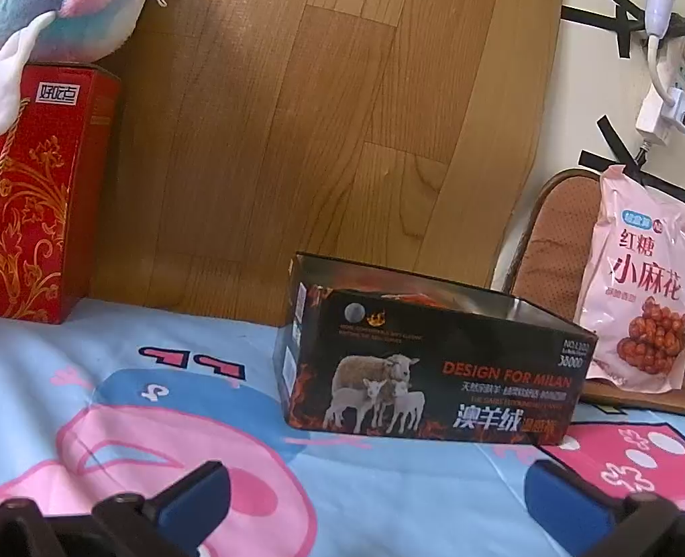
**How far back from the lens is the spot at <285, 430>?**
approx. 26.5 cm

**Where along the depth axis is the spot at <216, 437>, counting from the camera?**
approx. 24.2 cm

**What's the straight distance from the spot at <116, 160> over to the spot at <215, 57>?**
approx. 12.7 cm

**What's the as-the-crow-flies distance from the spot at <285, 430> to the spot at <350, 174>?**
approx. 27.0 cm

